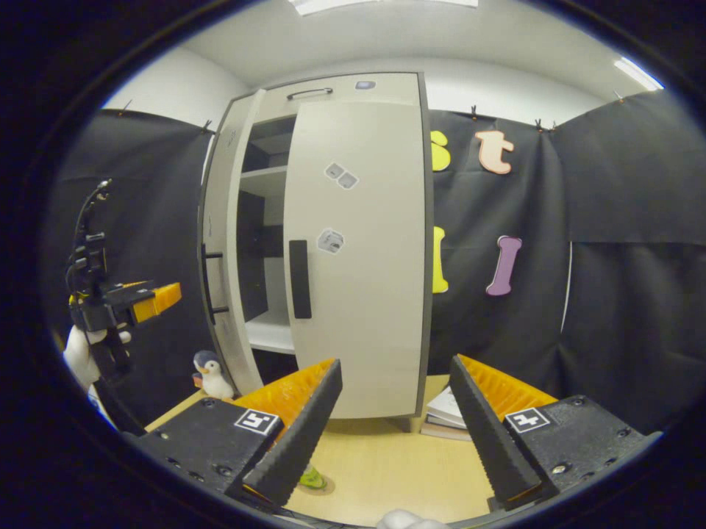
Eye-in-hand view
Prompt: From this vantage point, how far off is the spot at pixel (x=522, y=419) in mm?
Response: 52 millimeters

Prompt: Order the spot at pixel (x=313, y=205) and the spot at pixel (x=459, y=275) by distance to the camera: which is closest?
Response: the spot at pixel (x=313, y=205)

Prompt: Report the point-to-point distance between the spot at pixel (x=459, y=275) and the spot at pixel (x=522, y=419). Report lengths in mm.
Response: 937 millimeters

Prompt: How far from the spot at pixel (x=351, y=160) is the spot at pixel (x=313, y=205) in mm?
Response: 117 millimeters

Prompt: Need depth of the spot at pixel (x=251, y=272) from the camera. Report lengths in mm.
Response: 700 millimeters

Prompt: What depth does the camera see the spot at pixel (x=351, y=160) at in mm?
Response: 397 millimeters

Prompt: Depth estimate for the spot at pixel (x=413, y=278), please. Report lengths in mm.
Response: 416 millimeters

